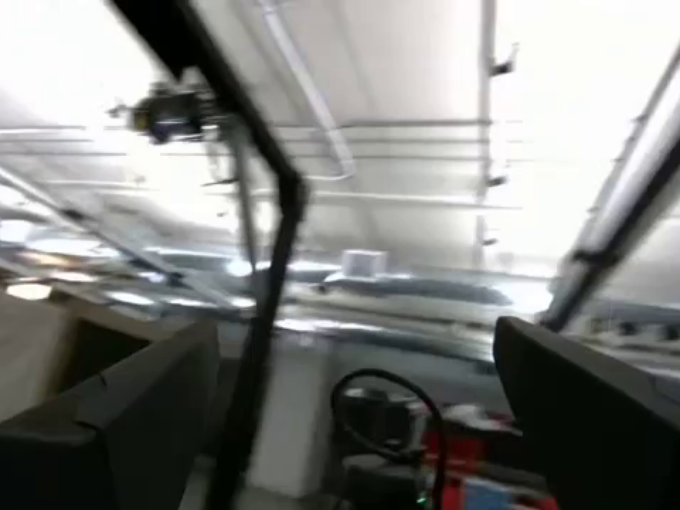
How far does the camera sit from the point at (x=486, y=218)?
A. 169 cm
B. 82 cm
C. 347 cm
C
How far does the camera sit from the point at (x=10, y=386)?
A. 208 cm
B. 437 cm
A
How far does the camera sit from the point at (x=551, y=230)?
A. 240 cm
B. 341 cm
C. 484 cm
B
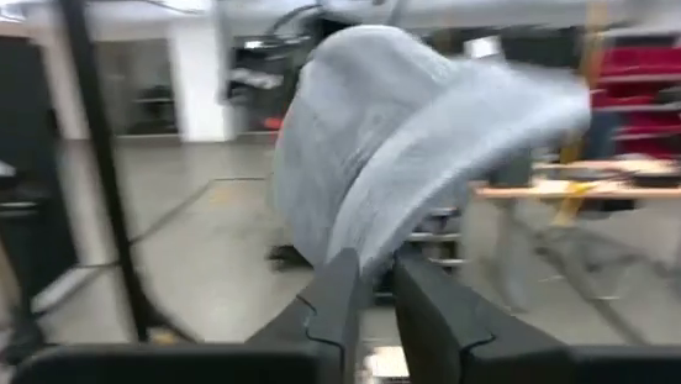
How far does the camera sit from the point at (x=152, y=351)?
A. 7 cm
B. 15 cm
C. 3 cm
C
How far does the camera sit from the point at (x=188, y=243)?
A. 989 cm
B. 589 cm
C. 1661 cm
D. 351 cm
D
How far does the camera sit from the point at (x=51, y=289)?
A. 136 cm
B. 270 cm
B
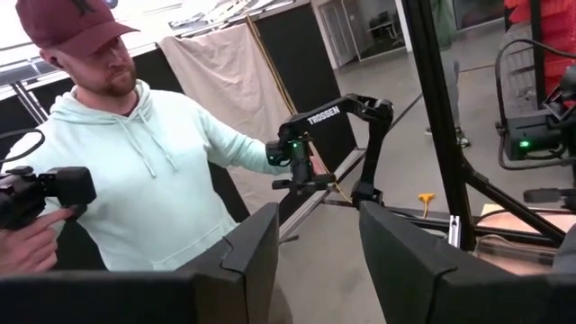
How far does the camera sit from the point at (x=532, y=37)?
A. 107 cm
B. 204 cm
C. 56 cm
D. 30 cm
B
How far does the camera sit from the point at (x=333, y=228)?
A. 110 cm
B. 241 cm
B
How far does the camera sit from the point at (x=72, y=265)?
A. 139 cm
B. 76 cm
A
